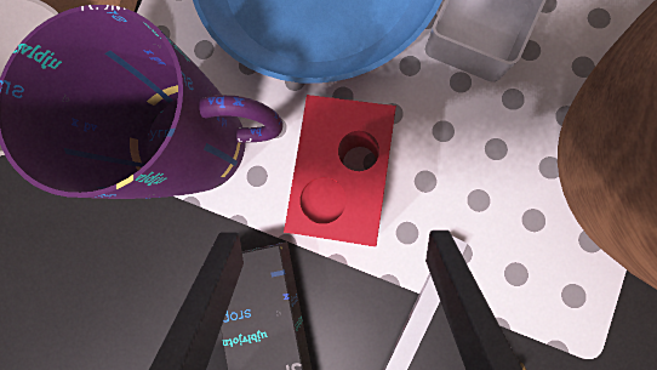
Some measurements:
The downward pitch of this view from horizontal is 82 degrees.
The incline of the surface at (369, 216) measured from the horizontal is 0 degrees.
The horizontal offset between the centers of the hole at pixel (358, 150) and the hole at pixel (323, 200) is 3 centimetres.
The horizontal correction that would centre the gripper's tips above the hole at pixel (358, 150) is 5 centimetres.
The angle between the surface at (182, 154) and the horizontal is 88 degrees.
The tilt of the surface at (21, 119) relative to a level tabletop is 89 degrees.
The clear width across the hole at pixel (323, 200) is 3 centimetres.
